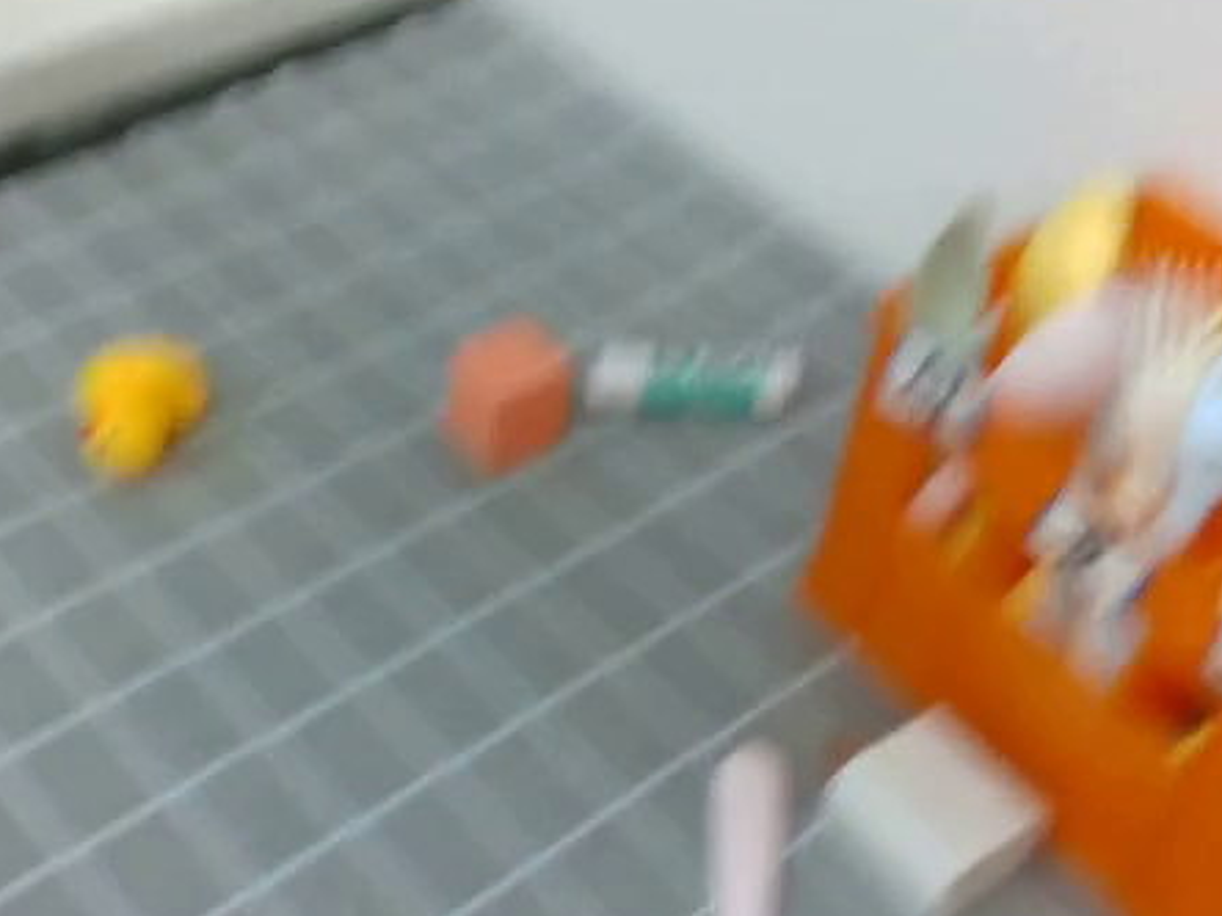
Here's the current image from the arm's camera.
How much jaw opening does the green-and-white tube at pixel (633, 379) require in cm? 2.8
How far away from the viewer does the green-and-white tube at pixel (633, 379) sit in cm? 69.1
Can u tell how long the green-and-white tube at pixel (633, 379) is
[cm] 8.8
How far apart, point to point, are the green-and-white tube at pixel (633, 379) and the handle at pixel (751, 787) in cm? 20.3
